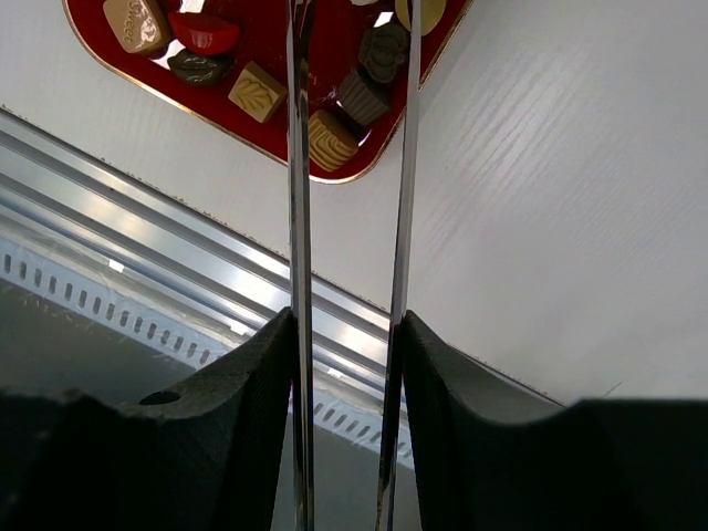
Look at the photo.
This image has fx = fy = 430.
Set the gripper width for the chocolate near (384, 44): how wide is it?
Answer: 2.2 cm.
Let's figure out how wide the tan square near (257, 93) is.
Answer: 2.3 cm.
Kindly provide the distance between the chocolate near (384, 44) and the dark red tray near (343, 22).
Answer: 2.6 cm.
